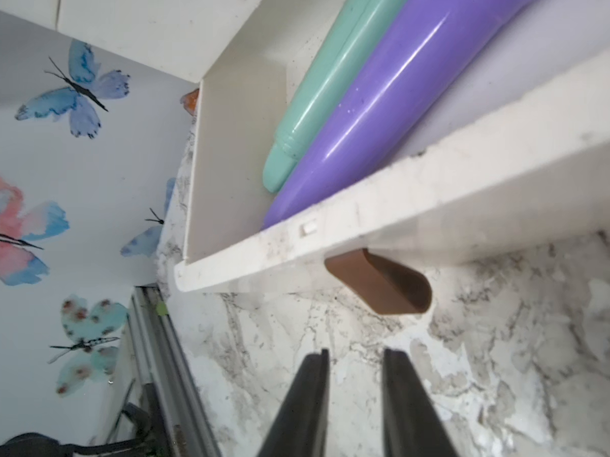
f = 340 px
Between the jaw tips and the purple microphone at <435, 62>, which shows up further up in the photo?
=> the purple microphone at <435, 62>
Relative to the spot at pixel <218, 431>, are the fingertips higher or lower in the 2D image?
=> higher
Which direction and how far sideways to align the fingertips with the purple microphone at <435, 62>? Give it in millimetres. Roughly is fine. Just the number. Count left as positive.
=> -34
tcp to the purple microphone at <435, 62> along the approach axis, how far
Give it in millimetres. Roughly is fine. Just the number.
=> 75
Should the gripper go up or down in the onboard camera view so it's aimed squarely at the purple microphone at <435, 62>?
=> up
